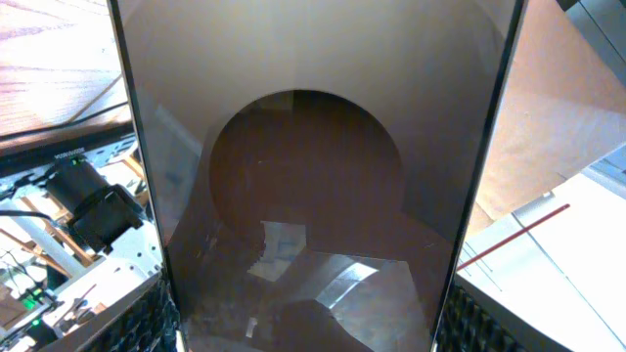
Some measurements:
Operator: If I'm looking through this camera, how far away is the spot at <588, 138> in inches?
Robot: The camera is 30 inches from the spot at <588, 138>.
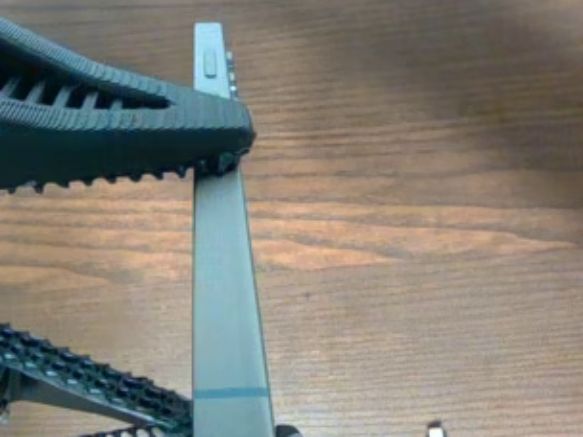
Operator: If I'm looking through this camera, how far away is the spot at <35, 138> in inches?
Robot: The camera is 4 inches from the spot at <35, 138>.
